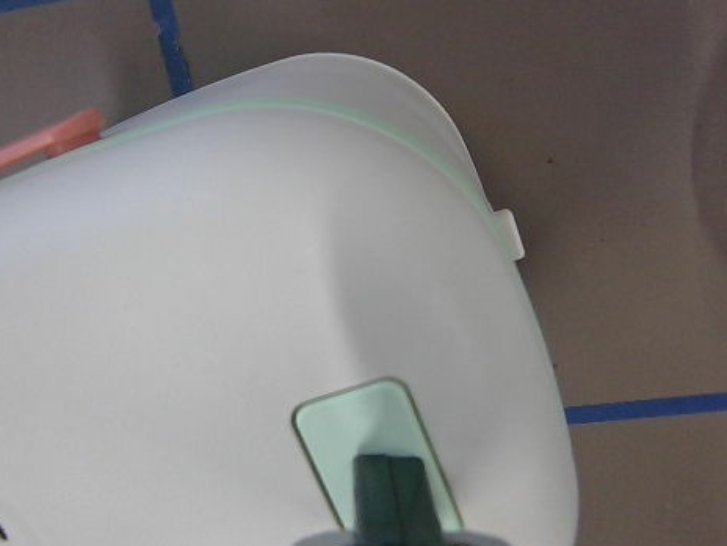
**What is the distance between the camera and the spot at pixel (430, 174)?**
about 15.4 cm

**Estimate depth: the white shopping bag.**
not visible

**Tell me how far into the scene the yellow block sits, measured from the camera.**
can't see any yellow block

